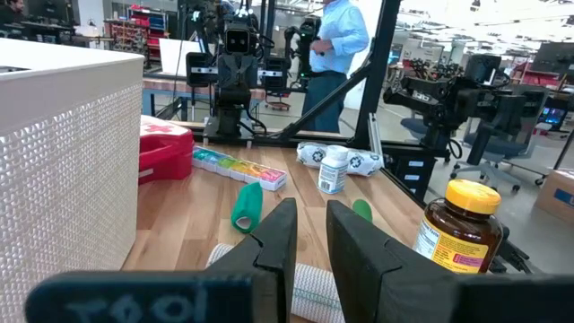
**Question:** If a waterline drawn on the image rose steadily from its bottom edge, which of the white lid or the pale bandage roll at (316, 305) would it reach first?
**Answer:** The pale bandage roll

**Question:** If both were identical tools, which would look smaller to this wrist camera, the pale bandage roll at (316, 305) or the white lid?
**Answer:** The white lid

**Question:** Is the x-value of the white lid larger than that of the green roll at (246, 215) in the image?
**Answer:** Yes

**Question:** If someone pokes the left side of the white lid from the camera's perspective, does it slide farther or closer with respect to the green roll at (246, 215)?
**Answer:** Farther

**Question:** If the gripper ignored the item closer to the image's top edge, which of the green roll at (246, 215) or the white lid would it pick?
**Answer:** The green roll

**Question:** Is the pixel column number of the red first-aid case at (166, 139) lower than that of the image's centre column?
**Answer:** Yes

